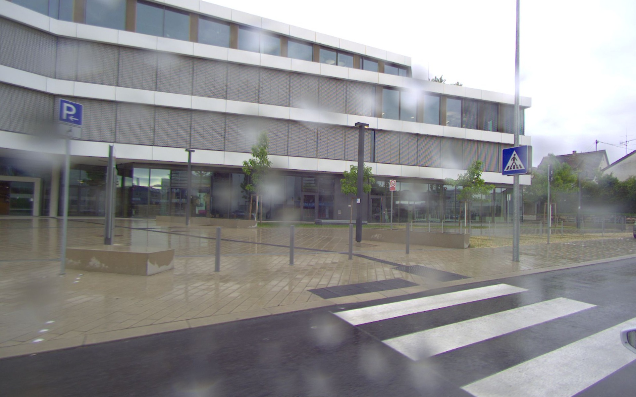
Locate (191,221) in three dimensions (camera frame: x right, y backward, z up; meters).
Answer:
(-8.66, -21.85, -1.30)

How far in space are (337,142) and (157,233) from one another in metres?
19.9

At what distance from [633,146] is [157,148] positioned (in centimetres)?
5943

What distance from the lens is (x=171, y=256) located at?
279 inches

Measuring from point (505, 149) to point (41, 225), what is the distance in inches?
1340

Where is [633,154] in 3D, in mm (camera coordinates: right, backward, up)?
(43182, -45042, 6140)

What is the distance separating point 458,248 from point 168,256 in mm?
8864

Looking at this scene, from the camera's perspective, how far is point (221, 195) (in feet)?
94.0

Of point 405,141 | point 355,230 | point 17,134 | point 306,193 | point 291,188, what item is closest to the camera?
point 355,230

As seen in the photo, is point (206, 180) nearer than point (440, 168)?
Yes

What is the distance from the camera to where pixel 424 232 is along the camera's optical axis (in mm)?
12061

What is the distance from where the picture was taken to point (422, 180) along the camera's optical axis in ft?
110

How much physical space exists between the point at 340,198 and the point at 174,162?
15.1 m

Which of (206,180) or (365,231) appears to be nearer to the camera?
(365,231)

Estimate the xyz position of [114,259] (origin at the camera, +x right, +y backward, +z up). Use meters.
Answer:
(-4.07, -6.44, -1.11)

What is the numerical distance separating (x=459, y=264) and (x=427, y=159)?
26927mm

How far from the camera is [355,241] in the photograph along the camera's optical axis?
485 inches

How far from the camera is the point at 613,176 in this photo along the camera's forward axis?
4662 cm

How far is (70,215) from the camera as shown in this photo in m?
25.2

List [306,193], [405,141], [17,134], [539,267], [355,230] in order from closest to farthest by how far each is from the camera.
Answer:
1. [539,267]
2. [355,230]
3. [17,134]
4. [405,141]
5. [306,193]

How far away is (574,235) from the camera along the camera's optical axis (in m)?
16.1

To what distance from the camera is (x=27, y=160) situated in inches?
1140

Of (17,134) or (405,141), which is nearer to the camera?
(17,134)
